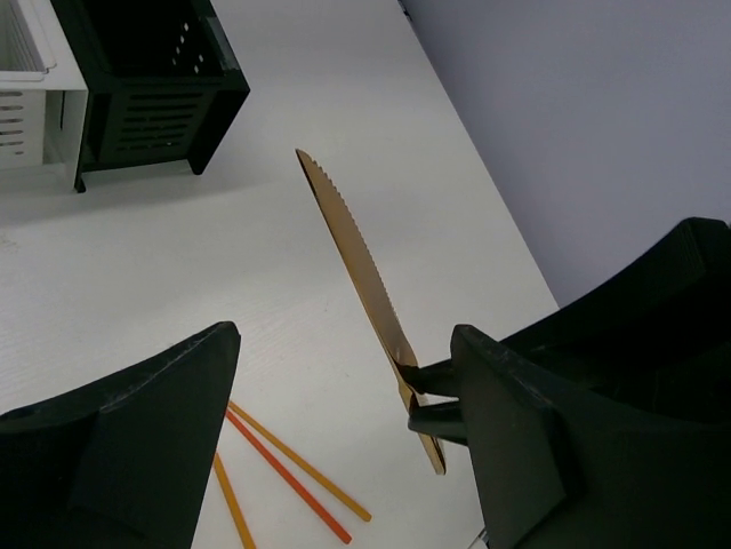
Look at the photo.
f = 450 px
direct distance the joined white caddy at (x=22, y=114)–the spot at pixel (x=157, y=146) ... 10.2 centimetres
direct distance the spot at pixel (x=145, y=475)–the spot at pixel (x=623, y=149) ... 69.4 centimetres
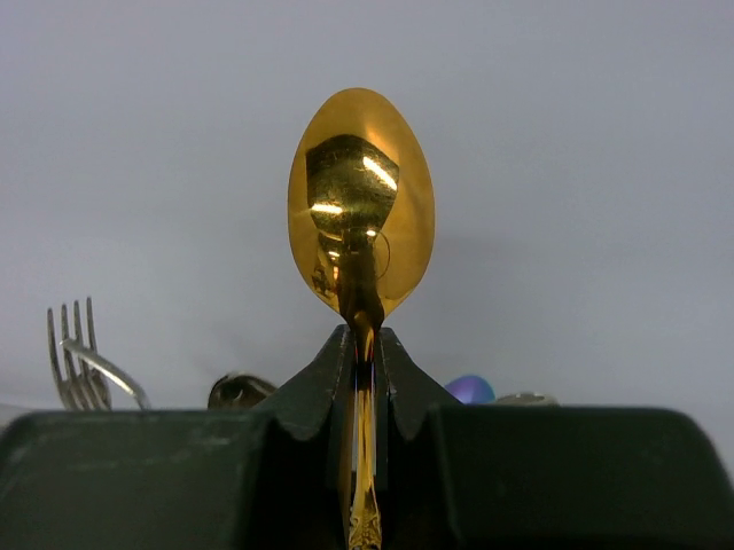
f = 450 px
direct distance the spot at pixel (x=345, y=220)–the fork at (x=75, y=361) ... 19.9 centimetres
direct distance the spoon at (x=361, y=195)–the spot at pixel (x=159, y=311) ... 23.8 centimetres
